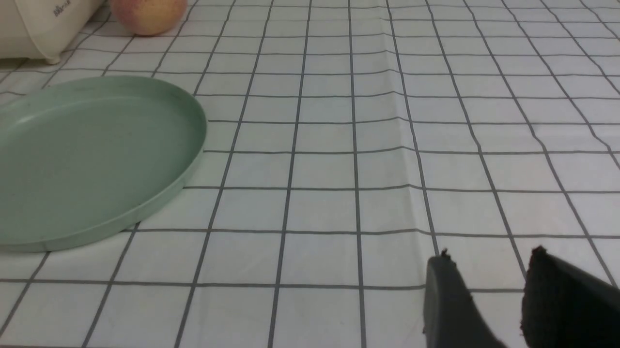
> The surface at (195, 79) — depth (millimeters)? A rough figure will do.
About 423mm
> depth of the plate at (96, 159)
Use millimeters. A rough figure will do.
About 332mm
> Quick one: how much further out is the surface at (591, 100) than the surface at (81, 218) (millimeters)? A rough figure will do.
About 89mm
